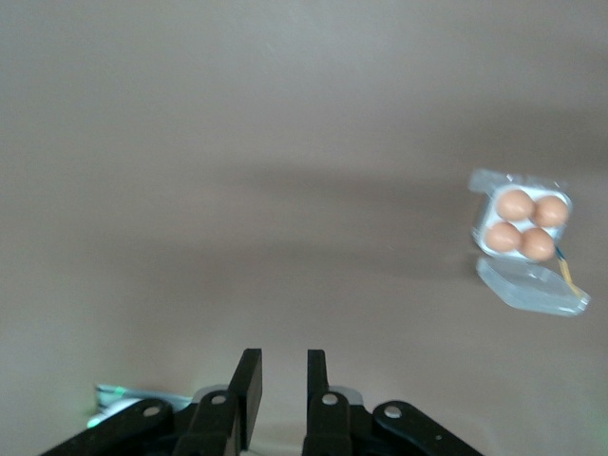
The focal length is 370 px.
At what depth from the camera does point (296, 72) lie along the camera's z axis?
450 millimetres

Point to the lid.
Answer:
(532, 288)

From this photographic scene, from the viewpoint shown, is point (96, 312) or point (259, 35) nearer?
point (259, 35)

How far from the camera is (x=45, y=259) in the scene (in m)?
0.551

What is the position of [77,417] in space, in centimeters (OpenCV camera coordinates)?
(-42.4, 34.2, 67.3)

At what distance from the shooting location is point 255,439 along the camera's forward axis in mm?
682

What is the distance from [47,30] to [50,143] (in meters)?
0.137

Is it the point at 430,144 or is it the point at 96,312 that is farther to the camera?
the point at 96,312

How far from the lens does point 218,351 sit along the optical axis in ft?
1.992

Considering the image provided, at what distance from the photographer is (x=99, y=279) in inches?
22.13

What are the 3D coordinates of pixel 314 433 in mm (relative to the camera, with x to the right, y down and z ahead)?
(2, 52, 95)

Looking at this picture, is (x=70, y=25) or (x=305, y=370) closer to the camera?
(x=70, y=25)

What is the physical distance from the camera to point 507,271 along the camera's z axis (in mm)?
487

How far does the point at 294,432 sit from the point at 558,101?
0.667 metres

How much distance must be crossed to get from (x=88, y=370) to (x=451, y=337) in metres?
0.614

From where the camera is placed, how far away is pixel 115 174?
0.501 meters

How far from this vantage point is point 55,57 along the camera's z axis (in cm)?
44.8

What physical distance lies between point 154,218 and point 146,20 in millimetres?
251
